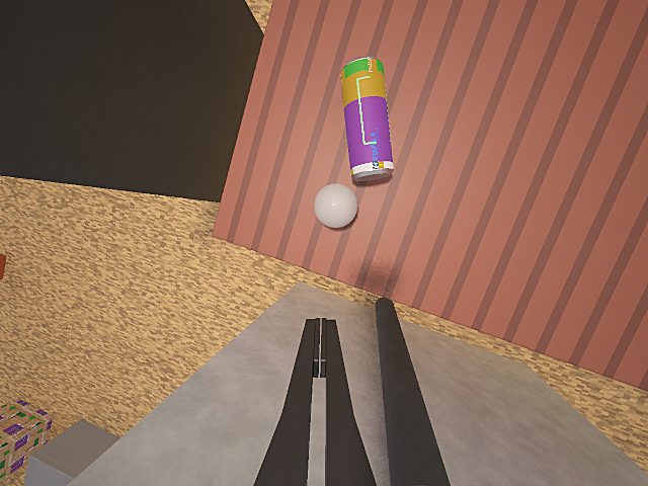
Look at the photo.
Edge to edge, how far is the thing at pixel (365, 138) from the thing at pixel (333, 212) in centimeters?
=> 1.3cm
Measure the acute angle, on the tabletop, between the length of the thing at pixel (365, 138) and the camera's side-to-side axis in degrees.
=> 83 degrees
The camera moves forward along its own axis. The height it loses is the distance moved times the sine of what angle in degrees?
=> 79 degrees
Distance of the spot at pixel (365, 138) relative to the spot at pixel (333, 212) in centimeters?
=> 9.3cm
